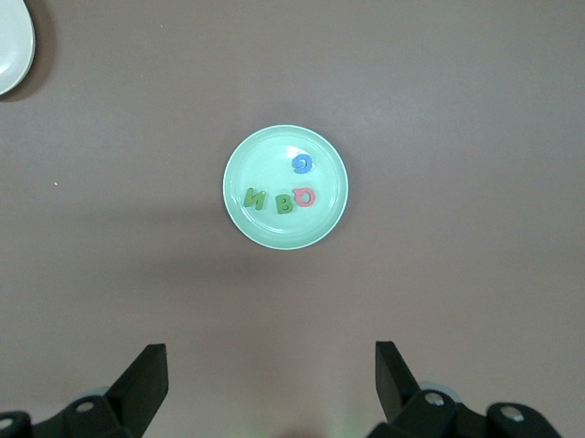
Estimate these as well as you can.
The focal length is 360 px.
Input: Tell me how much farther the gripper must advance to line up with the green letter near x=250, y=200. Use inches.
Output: 16.8 inches
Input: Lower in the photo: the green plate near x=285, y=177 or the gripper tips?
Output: the gripper tips
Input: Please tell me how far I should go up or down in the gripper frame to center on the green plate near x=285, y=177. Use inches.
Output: up by 3.2 inches
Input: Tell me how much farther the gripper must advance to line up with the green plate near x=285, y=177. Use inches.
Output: 16.8 inches
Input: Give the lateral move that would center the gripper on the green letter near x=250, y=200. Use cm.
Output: left by 5.7 centimetres
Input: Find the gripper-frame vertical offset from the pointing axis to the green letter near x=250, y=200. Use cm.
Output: up by 4.4 centimetres
